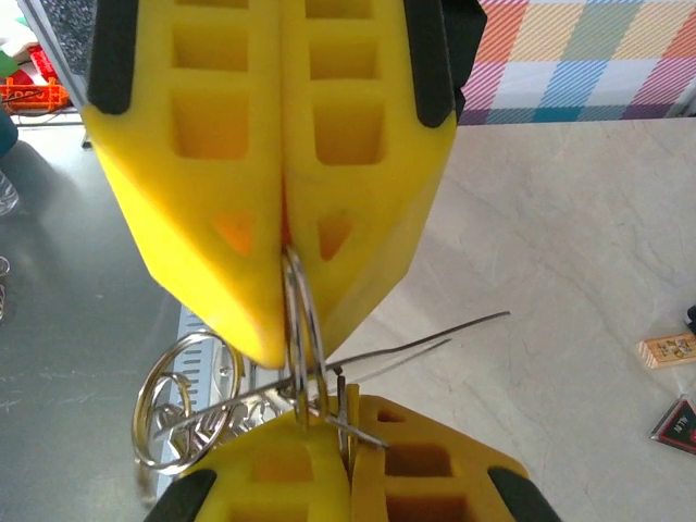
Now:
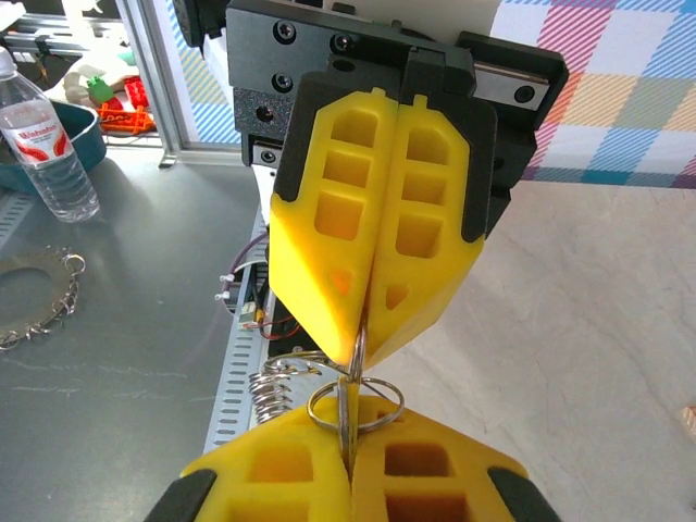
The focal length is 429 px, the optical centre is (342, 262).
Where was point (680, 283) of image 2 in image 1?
[632, 217]
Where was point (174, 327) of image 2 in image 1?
[118, 322]
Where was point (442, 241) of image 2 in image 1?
moved
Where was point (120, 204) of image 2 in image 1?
[42, 193]
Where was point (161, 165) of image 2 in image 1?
[85, 144]
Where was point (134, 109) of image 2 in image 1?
[45, 82]
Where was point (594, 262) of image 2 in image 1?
[549, 204]
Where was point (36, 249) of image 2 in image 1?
out of view
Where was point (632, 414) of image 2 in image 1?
[591, 354]
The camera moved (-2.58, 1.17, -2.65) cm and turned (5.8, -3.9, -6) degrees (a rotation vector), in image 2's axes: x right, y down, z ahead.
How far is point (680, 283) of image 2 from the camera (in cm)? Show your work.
In image 1: (632, 217)
Lens distortion: small
Without the rotation = (632, 217) rotated by (-5.8, 3.9, 6) degrees = (677, 293)
Disparity in y = 293 - 283 = 10 px
Pixels from centre = 293 - 262 = 31 px
Depth = (focal length · move down - pixels from centre · move ahead) / disparity = (429 · 1.17 - 31 · (-2.65)) / 10 = (501.93 - (-82.15)) / 10 = 584.08 / 10 = 58.4 cm
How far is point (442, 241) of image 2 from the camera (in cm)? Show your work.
In image 1: it moved, so can't triangulate
Depth ≈ 9.8 cm
